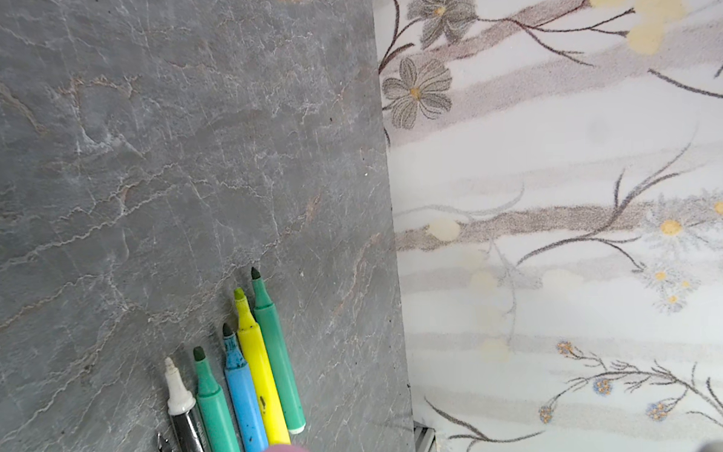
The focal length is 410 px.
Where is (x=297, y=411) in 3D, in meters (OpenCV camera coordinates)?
(-0.047, 0.125, 0.282)

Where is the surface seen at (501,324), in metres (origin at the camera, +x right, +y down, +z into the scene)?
(0.204, 0.141, 0.656)

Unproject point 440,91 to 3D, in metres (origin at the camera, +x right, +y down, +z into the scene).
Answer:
(0.110, -0.187, 0.661)

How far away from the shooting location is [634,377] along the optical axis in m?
0.61

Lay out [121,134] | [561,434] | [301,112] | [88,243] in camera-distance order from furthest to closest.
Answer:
[561,434], [301,112], [121,134], [88,243]

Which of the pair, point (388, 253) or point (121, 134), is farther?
point (388, 253)

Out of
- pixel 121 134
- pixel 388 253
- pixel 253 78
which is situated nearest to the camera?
pixel 121 134

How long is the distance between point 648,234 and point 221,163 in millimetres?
560

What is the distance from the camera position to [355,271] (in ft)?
1.47

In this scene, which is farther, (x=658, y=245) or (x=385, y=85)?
(x=385, y=85)

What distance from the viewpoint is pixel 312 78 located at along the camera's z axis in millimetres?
392

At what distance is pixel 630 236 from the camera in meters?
0.60

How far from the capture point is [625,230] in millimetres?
599

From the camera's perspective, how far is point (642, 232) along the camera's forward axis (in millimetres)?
593

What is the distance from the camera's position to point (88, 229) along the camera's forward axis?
16.3cm

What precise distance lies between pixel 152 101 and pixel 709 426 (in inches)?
28.61

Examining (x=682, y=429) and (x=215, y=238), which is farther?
(x=682, y=429)

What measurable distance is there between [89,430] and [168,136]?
0.472 ft

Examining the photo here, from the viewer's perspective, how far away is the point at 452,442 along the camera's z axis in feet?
2.28

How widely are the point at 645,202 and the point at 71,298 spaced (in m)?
0.65

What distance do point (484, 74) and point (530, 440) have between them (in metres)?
0.51

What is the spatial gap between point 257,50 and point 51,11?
163 mm

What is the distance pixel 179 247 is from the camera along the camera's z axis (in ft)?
0.70
